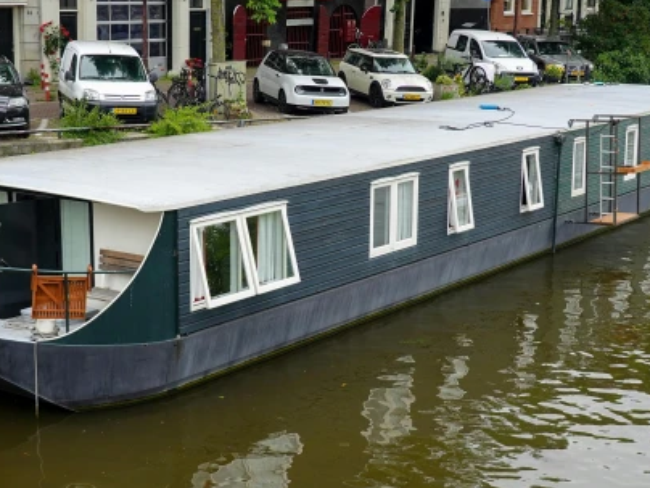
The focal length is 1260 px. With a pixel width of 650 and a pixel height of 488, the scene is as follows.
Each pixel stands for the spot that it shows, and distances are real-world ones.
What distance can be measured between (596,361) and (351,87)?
781 inches

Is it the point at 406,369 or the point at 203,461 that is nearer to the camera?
the point at 203,461

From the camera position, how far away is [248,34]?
153 feet

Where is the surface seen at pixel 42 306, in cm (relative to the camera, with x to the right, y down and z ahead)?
(-343, 76, 1528)

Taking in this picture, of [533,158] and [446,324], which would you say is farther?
[533,158]

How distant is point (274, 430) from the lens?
1559 centimetres

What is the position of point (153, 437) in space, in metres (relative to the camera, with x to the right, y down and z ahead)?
(-2.05, 2.31, 15.10)

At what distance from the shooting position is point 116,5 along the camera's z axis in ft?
136

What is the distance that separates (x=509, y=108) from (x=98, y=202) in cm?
1479

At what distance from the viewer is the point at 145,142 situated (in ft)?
71.1

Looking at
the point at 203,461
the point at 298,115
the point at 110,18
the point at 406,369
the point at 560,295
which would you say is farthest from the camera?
the point at 110,18

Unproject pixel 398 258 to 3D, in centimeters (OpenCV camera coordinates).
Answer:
(118, 23, 2050)

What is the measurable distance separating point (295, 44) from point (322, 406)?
3520 centimetres

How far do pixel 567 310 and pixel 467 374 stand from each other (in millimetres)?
4120

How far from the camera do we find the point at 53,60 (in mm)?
38187

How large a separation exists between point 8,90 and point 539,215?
1080cm

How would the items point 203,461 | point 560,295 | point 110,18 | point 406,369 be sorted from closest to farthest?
1. point 203,461
2. point 406,369
3. point 560,295
4. point 110,18

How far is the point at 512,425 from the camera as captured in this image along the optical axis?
16.0 m

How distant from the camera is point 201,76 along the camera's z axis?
34735 mm

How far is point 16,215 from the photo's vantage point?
16.5 meters

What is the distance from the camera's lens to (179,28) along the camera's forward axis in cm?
4335

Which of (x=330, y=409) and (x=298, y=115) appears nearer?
(x=330, y=409)

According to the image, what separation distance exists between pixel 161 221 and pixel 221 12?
1644cm
